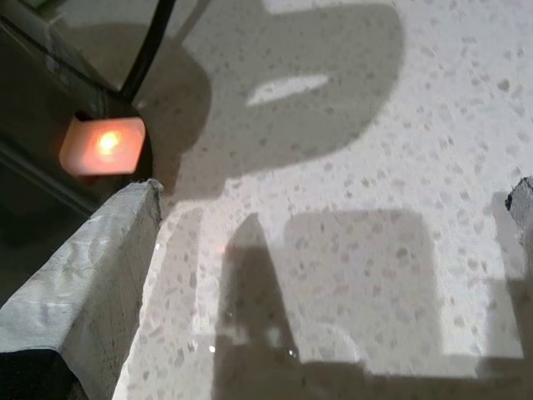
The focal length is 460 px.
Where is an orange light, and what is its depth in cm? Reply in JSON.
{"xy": [102, 146], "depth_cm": 14.2}
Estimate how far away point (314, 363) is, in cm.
14.4
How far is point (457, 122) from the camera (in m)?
0.167
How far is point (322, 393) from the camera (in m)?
0.140
